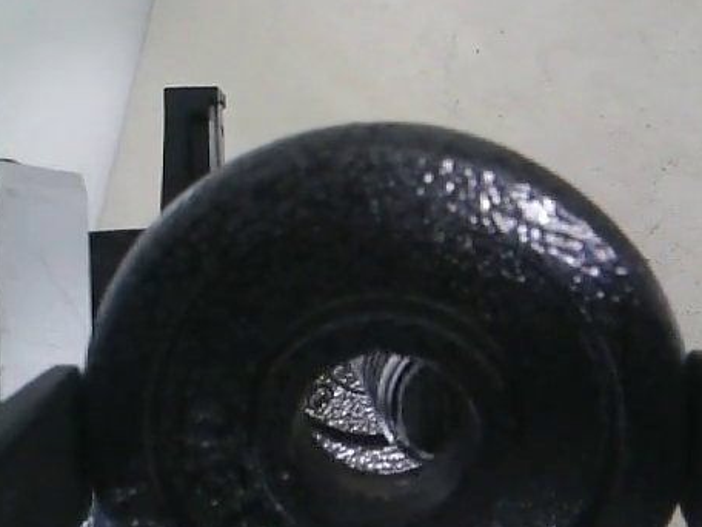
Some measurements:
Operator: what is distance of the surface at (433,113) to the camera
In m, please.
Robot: Approximately 0.439 m.
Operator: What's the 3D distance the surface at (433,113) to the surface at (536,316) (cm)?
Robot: They're about 35.2 cm apart.
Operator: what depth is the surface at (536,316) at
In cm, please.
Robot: 10.1 cm from the camera.
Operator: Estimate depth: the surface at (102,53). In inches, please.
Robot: I'd say 27.5 in.
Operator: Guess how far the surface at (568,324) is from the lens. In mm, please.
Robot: Approximately 101 mm.
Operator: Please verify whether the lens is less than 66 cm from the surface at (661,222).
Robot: Yep
